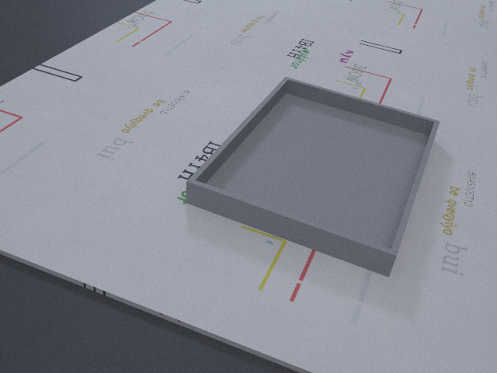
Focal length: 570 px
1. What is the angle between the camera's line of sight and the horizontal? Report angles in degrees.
36
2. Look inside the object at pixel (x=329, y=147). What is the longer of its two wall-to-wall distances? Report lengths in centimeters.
10.9
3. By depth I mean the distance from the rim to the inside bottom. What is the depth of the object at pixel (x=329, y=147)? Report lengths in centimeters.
0.8
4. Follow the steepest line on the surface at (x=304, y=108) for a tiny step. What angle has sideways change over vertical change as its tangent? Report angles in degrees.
90
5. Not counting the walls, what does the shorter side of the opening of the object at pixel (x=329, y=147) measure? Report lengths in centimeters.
8.0
